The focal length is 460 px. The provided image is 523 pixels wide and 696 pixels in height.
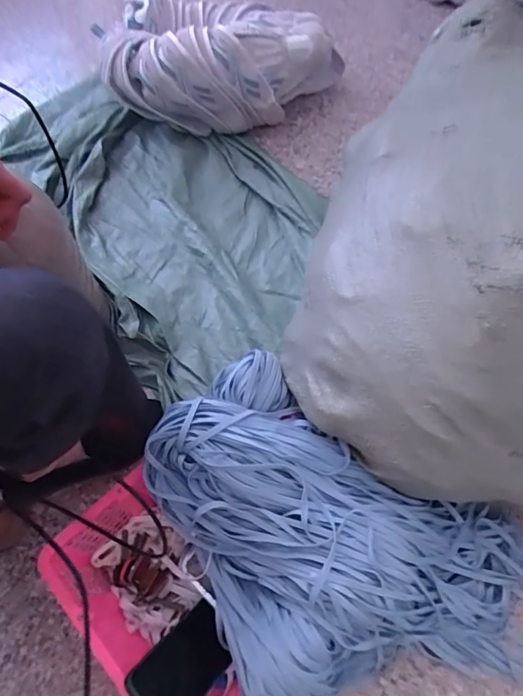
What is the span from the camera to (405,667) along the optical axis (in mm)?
605

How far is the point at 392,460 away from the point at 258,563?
0.20 meters

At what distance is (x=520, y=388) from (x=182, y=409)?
14.54 inches

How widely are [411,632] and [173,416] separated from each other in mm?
388

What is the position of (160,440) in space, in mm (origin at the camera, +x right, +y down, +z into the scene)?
(-120, 111, 556)

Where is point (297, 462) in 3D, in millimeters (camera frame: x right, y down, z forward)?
(42, 136, 548)

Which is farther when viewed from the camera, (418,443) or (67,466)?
(67,466)

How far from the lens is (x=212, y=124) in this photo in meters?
0.89

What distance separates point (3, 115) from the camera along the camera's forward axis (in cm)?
99.1

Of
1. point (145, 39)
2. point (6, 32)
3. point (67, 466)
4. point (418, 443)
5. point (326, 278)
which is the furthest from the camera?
point (6, 32)

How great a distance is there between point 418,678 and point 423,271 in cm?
52.7

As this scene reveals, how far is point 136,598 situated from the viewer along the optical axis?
0.61 m

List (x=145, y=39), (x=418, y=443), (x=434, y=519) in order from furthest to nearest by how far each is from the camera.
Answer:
(x=145, y=39) → (x=434, y=519) → (x=418, y=443)

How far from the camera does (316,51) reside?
2.646ft

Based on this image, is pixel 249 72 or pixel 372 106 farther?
pixel 372 106

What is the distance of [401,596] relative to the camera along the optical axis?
51.7 centimetres

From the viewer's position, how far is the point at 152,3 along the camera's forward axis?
0.84 metres

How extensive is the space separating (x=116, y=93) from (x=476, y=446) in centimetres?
86.9

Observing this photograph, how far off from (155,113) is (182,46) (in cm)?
12.9

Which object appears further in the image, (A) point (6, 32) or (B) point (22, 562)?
(A) point (6, 32)

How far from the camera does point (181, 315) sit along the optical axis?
80.8cm

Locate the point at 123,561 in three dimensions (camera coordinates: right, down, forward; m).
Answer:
(-0.185, 0.286, 0.628)

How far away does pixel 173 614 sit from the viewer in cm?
61.3
